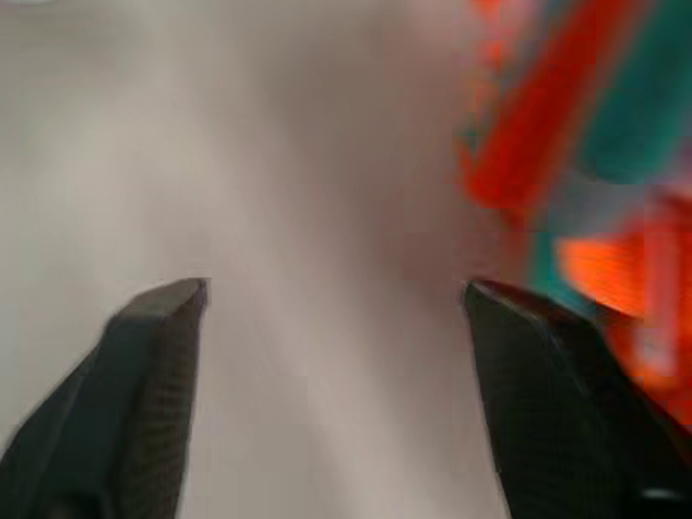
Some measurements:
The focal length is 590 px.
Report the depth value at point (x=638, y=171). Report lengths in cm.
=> 8.2 cm
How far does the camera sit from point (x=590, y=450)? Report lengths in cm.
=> 6.3 cm
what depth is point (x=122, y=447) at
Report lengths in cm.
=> 5.9 cm
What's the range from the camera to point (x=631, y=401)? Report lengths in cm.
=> 6.5 cm
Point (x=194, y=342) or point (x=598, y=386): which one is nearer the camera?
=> Point (x=598, y=386)
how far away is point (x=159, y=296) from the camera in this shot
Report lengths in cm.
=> 8.9 cm
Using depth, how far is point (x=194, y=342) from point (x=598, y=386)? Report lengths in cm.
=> 5.8 cm
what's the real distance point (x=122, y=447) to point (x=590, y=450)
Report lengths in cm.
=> 4.8 cm
